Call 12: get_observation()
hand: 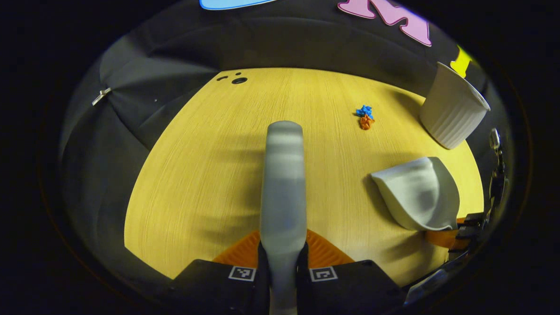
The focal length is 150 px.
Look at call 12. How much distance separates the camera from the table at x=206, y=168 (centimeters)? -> 24.4 cm.
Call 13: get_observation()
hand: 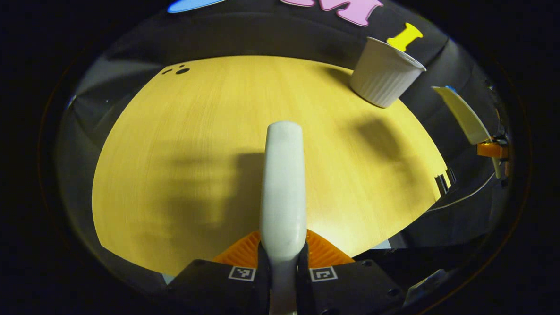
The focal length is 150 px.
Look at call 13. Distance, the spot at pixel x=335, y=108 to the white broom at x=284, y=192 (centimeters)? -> 31.8 cm.
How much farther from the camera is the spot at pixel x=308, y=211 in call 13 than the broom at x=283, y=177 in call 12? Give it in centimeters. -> 7.1 cm.
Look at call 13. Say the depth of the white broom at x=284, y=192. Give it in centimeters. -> 11.0 cm.
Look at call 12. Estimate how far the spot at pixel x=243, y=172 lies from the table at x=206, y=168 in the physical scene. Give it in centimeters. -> 7.1 cm.
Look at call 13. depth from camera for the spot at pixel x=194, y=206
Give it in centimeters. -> 17.5 cm.
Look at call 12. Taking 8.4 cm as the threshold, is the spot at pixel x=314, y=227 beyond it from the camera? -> Yes.
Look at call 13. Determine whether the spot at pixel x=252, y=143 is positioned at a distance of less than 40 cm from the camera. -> Yes.
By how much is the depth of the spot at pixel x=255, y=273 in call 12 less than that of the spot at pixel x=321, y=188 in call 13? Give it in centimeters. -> 15.8 cm.
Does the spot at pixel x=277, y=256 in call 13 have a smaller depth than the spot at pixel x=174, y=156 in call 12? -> Yes.
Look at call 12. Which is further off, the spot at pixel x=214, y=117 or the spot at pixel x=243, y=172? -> The spot at pixel x=214, y=117.
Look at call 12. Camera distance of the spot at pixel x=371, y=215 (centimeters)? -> 18.7 cm.
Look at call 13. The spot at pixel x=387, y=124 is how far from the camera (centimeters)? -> 35.6 cm.
